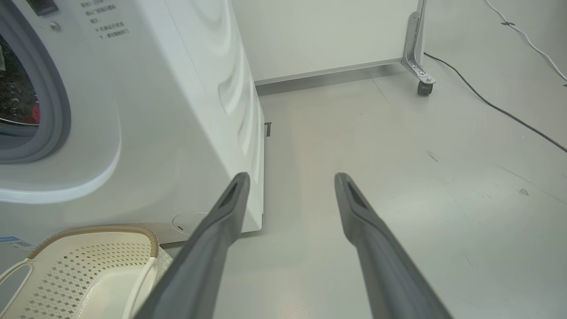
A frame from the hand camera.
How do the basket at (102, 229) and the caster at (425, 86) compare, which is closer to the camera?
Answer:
The basket sits closer.
